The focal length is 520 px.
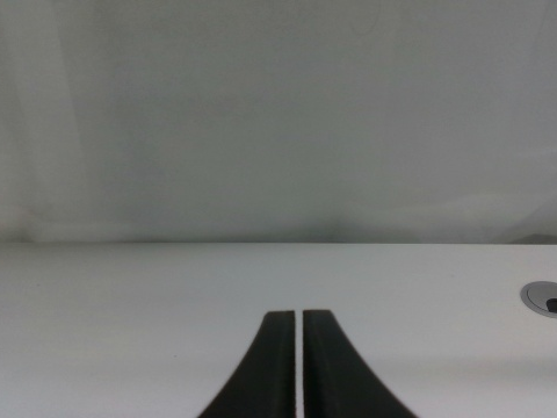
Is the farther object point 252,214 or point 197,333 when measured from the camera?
point 252,214

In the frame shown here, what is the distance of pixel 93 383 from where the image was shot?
1.466 feet

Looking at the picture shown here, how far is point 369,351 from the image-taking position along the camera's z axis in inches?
18.21

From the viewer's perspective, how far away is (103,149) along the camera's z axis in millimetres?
590

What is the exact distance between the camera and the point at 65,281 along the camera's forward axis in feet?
1.905

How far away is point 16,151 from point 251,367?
588 millimetres

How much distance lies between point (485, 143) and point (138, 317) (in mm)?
416

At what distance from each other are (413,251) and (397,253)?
19 mm

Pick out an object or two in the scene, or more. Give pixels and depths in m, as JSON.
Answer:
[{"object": "pale curtain", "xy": [282, 116], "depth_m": 0.569}, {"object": "bare table", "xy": [143, 303], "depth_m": 0.541}]

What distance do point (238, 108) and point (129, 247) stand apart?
220mm

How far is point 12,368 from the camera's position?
46.7 centimetres

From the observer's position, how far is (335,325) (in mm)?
109

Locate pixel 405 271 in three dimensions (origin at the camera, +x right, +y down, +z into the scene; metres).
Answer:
(0.137, 0.067, 0.568)

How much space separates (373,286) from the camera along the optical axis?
0.546 metres

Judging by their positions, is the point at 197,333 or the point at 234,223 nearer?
the point at 197,333

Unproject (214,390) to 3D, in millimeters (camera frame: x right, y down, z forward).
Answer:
(-53, 150, 432)

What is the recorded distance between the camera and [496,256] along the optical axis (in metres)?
0.586
